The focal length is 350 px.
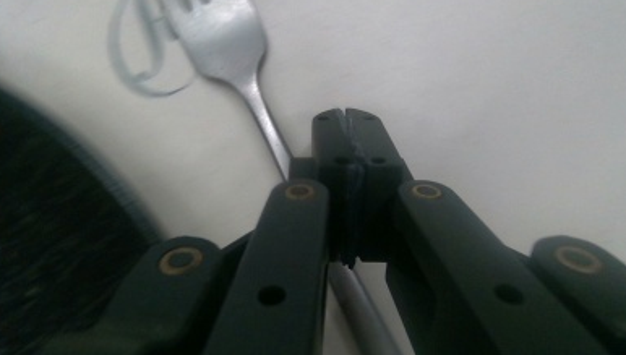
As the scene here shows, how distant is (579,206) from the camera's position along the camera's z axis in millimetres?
115

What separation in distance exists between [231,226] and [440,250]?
2.71 inches

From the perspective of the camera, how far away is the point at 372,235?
85 millimetres

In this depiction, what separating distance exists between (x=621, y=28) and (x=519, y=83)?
39mm

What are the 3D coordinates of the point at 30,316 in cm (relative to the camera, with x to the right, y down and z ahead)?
(-7.5, 3.7, 9.5)

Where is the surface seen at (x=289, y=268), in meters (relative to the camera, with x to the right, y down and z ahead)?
(-0.004, 0.015, 0.057)

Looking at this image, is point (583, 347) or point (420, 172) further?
point (420, 172)

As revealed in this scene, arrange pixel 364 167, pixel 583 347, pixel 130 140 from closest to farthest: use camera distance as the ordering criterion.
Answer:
pixel 583 347 < pixel 364 167 < pixel 130 140

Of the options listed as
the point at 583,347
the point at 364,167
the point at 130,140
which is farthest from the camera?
the point at 130,140

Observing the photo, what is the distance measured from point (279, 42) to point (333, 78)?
0.065 ft

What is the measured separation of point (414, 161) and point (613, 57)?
0.075m

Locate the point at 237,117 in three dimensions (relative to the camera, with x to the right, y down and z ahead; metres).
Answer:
(-0.023, -0.019, 0.109)

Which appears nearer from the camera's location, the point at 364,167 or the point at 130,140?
the point at 364,167

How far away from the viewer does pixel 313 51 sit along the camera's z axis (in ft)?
0.358

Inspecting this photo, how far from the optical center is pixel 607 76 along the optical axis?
0.370ft

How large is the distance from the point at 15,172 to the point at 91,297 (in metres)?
0.037

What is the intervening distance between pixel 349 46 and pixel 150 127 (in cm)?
6.6

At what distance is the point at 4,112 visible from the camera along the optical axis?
0.085m

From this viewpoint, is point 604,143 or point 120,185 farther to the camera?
point 604,143

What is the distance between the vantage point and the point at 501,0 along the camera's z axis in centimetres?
11.0

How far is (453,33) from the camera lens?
0.110 meters

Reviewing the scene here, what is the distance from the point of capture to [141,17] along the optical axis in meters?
0.106

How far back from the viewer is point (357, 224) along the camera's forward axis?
8.5 cm
